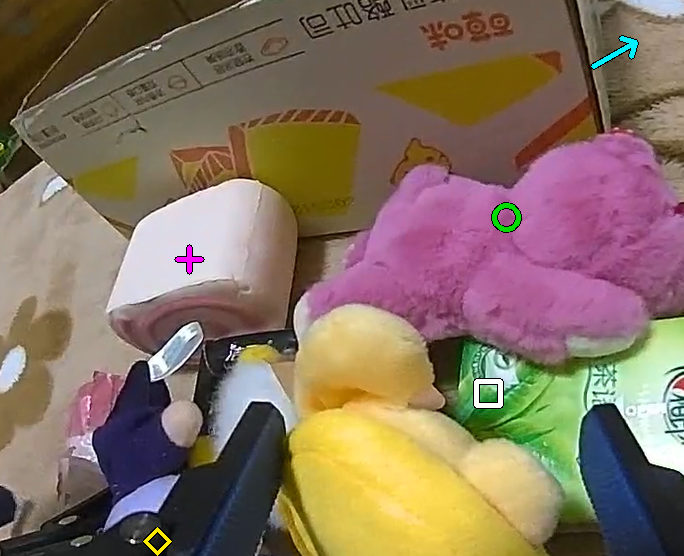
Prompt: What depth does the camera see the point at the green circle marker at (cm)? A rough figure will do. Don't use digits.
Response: Fifteen centimetres

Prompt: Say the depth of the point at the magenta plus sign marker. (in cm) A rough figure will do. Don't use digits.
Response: Twenty-one centimetres

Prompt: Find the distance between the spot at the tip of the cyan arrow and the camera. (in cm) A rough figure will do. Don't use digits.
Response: Twenty-two centimetres

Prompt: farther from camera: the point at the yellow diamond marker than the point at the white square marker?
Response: No

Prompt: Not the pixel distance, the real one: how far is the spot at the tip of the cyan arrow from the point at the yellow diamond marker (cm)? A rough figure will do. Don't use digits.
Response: Twenty-six centimetres

